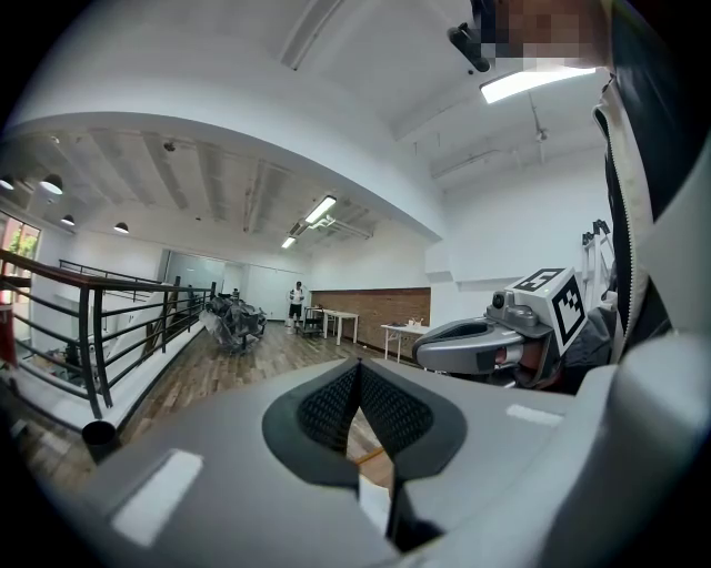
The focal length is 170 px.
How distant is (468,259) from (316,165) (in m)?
2.31

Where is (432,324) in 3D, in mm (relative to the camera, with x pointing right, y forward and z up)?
(1197, 2507, -736)

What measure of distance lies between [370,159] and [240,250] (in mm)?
5418

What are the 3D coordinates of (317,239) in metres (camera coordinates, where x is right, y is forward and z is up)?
(-1.370, 5.428, 1.337)

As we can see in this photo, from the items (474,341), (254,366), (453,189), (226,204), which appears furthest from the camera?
(226,204)

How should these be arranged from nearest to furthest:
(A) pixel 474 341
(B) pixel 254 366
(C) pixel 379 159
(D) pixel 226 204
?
(A) pixel 474 341 < (C) pixel 379 159 < (B) pixel 254 366 < (D) pixel 226 204

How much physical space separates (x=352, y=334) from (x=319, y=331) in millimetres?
1040

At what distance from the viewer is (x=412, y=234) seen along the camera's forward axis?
3177 mm

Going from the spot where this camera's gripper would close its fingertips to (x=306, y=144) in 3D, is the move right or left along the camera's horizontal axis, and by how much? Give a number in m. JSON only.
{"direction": "left", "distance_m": 0.430}

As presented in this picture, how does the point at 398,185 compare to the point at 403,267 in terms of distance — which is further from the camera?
the point at 403,267

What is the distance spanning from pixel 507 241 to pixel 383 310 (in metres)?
2.63

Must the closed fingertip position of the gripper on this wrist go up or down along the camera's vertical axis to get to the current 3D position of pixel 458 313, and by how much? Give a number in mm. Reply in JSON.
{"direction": "down", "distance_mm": 467}

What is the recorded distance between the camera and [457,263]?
2336 mm

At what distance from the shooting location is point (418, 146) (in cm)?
200.1

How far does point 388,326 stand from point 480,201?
7.969ft

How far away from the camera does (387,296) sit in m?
3.60

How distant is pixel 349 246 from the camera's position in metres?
4.84

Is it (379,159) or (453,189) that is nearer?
(379,159)

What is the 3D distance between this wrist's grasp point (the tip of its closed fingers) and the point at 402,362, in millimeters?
3231

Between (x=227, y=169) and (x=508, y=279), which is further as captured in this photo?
(x=227, y=169)

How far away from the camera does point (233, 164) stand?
2502 millimetres

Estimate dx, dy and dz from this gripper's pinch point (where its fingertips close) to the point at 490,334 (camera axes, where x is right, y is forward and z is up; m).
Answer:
(0.123, 0.026, -0.002)

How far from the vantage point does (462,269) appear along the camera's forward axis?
226.2cm

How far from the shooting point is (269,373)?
6.344 ft

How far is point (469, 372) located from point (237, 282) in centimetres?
695.0

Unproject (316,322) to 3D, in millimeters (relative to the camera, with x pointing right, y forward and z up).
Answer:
(-1151, 4420, -1193)

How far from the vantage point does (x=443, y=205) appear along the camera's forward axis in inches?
99.18
